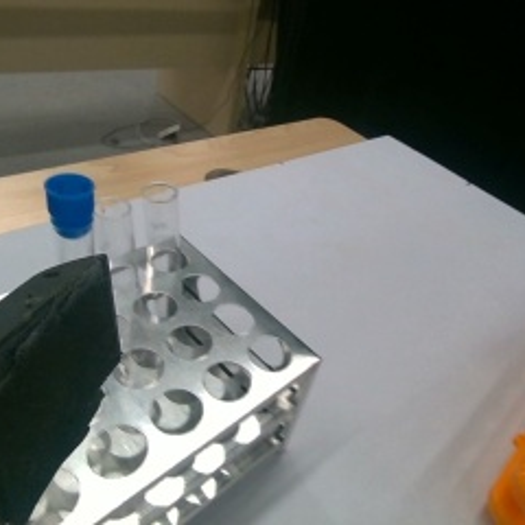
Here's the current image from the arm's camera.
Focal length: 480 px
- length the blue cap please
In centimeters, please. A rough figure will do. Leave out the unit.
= 2
